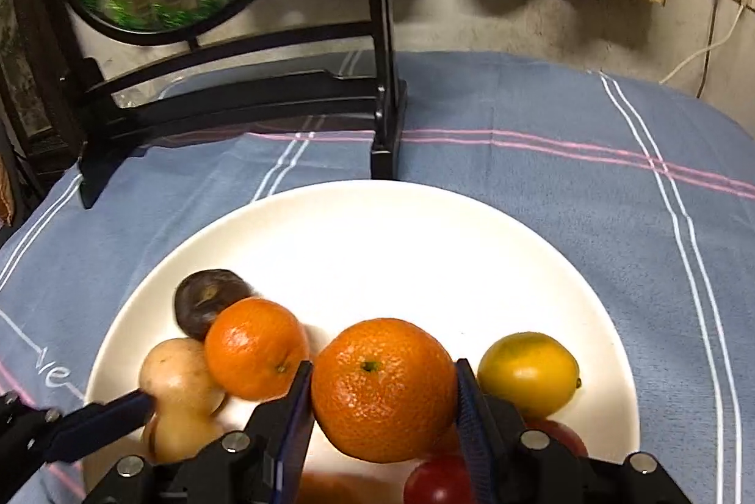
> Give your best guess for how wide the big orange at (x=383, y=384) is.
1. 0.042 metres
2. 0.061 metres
1
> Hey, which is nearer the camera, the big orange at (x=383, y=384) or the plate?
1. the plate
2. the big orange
2
